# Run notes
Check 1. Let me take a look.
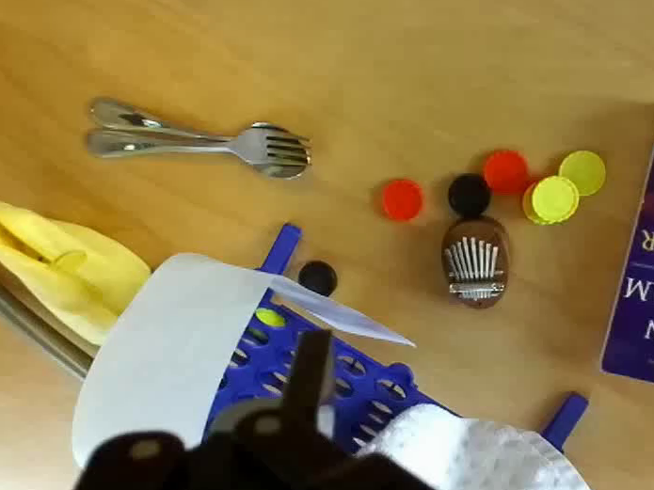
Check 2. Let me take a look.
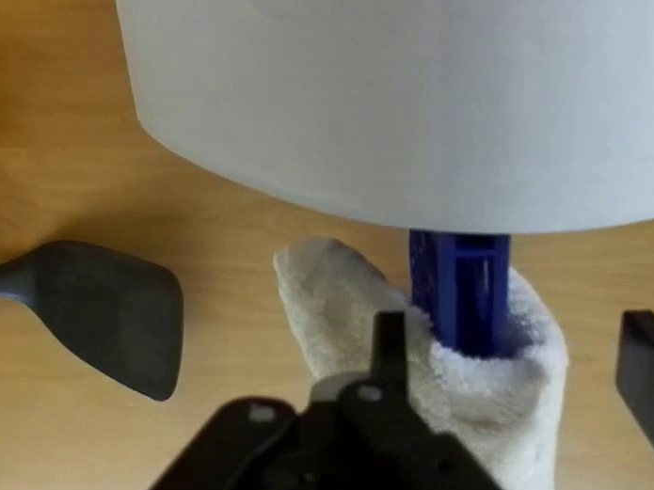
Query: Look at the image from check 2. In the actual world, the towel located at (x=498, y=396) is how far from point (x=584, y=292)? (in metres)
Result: As the crow flies, the towel located at (x=498, y=396) to point (x=584, y=292) is 0.304 m.
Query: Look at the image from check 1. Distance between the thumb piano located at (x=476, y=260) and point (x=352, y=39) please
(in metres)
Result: A straight line from the thumb piano located at (x=476, y=260) to point (x=352, y=39) would be 0.182 m long.
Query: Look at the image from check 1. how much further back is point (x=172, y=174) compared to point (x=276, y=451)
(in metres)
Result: Depth-wise, point (x=172, y=174) exceeds point (x=276, y=451) by 0.472 m.
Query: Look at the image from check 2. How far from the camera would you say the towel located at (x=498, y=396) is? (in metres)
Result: The range from the camera to the towel located at (x=498, y=396) is 0.160 m.
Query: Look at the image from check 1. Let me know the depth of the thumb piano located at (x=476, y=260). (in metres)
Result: The thumb piano located at (x=476, y=260) is at a depth of 0.489 m.
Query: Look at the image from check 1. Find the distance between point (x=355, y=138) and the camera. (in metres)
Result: The camera is separated from point (x=355, y=138) by 0.520 m.
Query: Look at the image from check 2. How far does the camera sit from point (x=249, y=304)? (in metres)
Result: The depth at point (x=249, y=304) is 0.452 m.
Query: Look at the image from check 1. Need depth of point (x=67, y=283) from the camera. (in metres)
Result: The camera is separated from point (x=67, y=283) by 0.582 m.
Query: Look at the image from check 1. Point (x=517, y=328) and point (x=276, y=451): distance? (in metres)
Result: Point (x=517, y=328) and point (x=276, y=451) sit about 0.443 m from each other.
